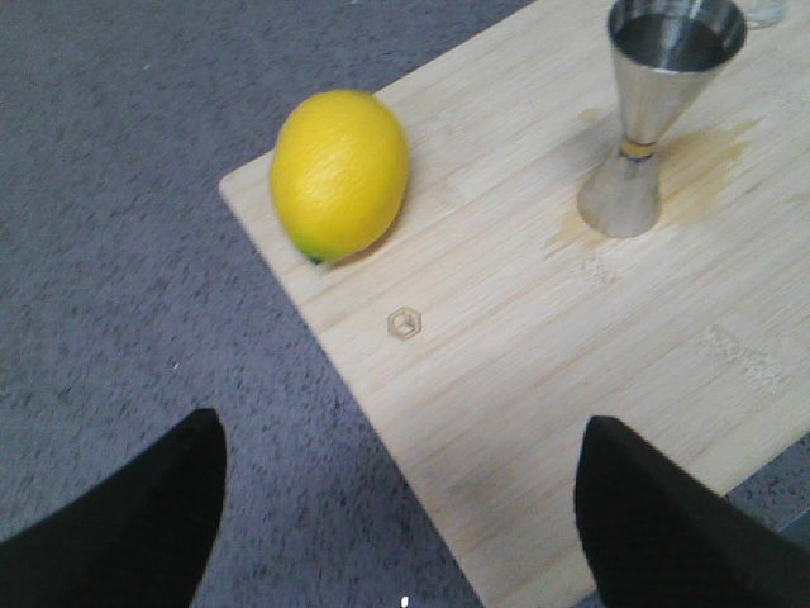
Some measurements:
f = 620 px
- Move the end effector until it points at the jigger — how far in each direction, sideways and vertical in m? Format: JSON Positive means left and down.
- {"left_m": -0.104, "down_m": -0.071}
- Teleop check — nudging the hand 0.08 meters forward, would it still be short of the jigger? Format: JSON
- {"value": true}
